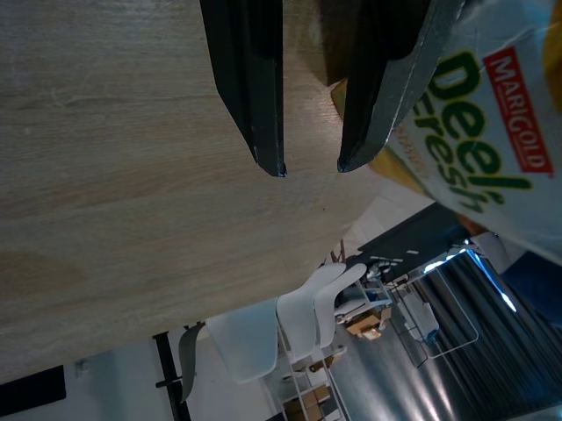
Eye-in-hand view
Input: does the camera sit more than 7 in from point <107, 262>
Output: Yes
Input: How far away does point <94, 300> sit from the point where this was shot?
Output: 16.1 in
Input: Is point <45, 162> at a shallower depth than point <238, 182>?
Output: Yes
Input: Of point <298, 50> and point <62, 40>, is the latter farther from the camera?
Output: No
